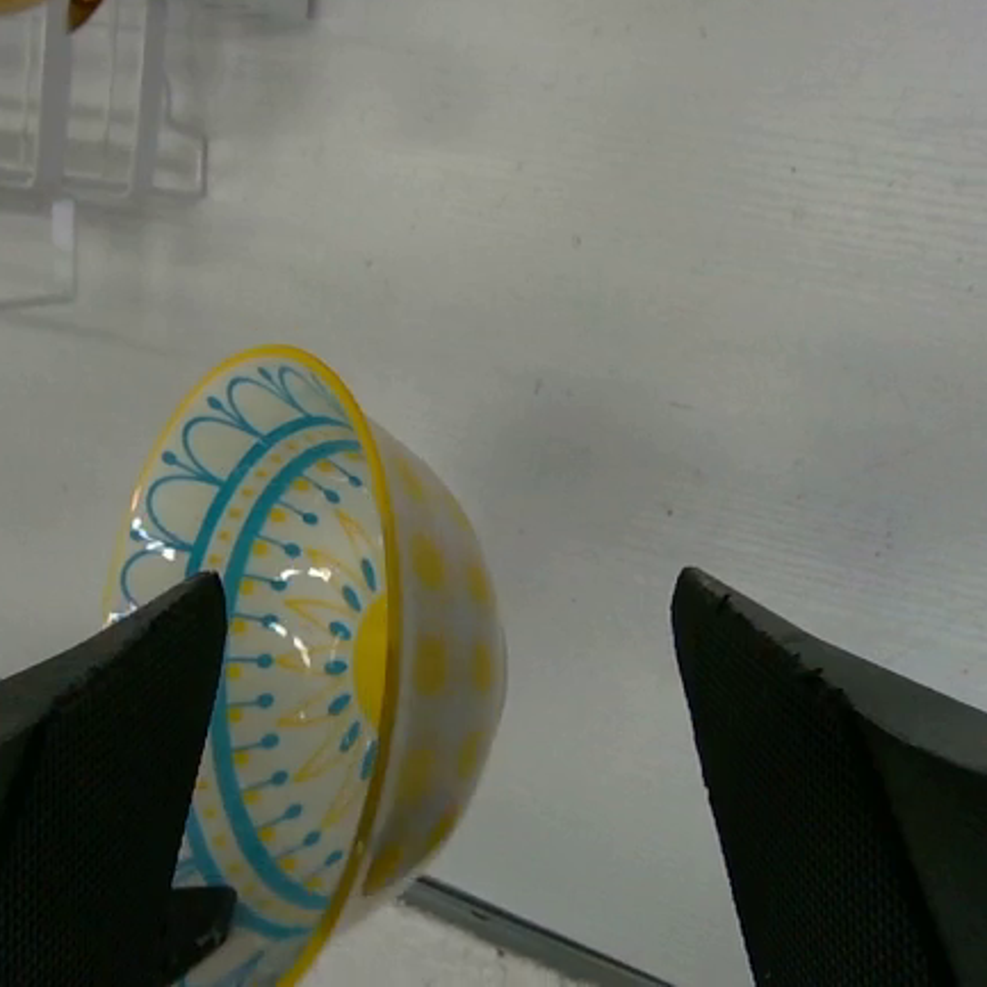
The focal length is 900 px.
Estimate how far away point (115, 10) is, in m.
0.459
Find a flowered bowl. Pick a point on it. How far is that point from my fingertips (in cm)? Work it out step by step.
Where the fingertips would meet: pixel (449, 562), depth ≈ 14.9 cm
Flowered bowl: pixel (361, 696), depth ≈ 19.5 cm
Forward = object depth - fingertip depth = 19.5 - 14.9 = 4.6 cm
Right of the fingertips ≈ -2.0 cm
Down from the fingertips ≈ 3.5 cm
Total distance = √(forward² + right² + down²) = √(4.6² + (-2.0)² + 3.5²) = 6.1 cm
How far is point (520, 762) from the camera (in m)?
0.440
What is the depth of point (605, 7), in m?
0.365
